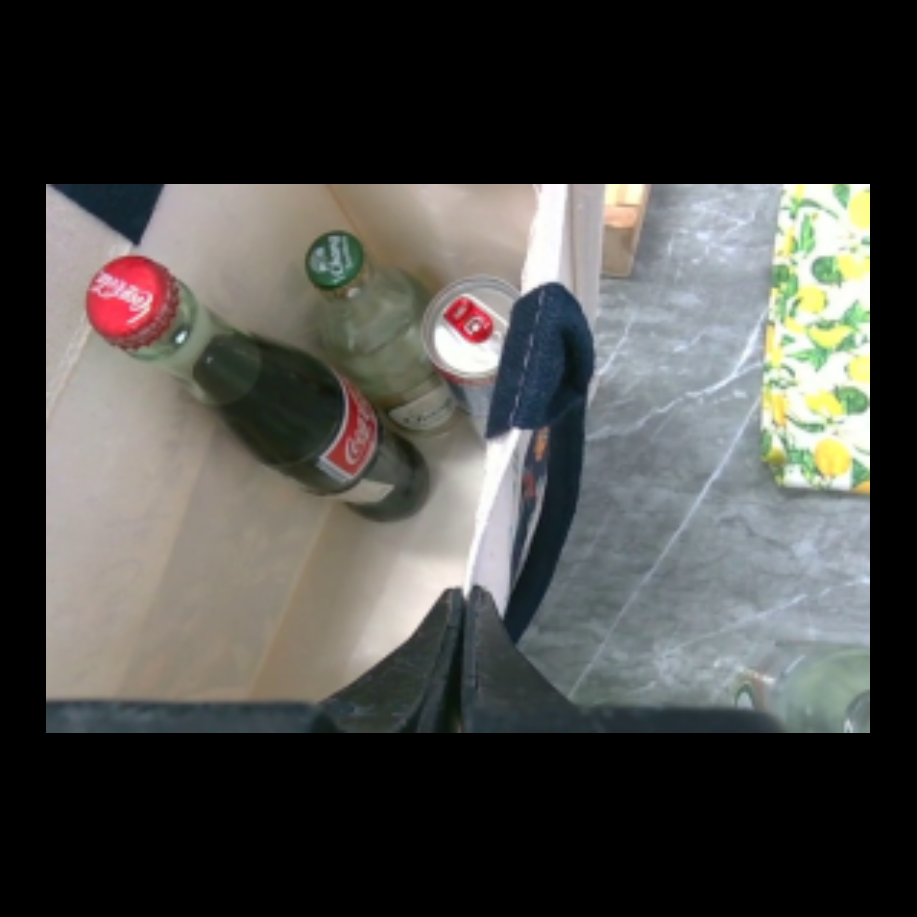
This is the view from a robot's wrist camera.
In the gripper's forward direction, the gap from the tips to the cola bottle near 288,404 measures 10.6 centimetres.
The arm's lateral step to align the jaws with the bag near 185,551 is 13.7 centimetres to the left.
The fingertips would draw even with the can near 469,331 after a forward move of 16.3 centimetres.
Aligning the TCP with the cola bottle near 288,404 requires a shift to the left.
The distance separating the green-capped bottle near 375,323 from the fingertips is 17.7 centimetres.
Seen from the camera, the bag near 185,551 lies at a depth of 26.9 centimetres.
